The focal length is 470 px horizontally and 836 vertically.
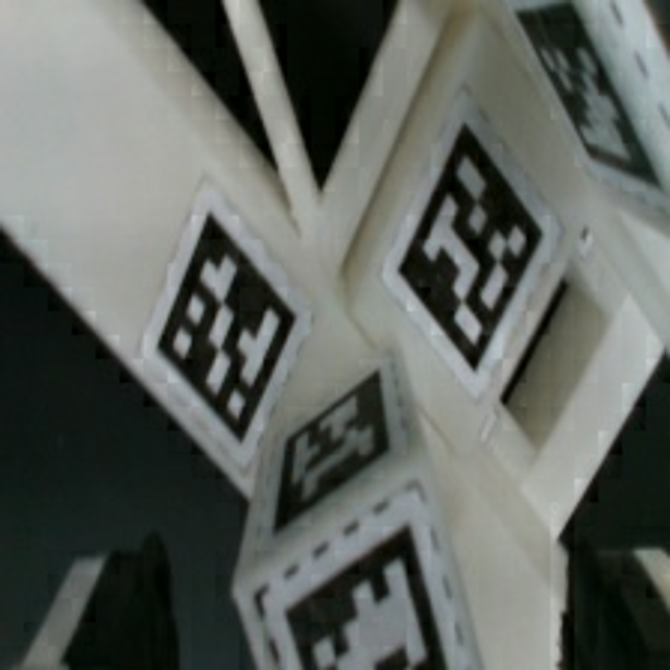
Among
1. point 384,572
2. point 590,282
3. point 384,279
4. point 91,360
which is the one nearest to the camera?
point 384,572

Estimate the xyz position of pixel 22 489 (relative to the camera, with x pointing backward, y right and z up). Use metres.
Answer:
(-0.209, -0.140, -0.040)

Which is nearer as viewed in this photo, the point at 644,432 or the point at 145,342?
the point at 145,342

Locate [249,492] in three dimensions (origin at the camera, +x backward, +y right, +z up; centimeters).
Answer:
(-10.0, -1.9, -1.9)

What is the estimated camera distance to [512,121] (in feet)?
0.289

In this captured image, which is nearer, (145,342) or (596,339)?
(145,342)

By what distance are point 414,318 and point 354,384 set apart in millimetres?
14

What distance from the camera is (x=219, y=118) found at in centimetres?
10.4

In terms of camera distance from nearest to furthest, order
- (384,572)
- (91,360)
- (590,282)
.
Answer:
(384,572), (590,282), (91,360)

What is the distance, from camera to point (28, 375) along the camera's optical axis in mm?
200

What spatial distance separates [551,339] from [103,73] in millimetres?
175

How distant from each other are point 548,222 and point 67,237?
3.61 inches

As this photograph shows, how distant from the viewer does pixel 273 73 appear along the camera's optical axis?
0.311 ft

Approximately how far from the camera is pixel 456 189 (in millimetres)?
90

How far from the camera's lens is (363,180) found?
0.322 feet

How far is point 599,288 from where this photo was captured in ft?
0.559

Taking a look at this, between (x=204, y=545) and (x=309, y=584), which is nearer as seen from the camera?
(x=309, y=584)

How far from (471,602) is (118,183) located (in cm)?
8.8

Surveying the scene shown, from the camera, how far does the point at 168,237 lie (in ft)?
0.295

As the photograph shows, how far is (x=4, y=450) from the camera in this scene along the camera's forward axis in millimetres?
205

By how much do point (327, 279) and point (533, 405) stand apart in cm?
12.9

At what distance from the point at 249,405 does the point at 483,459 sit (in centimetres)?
5.8

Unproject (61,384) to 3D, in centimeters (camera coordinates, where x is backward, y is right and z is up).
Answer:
(-20.1, -11.8, -1.3)
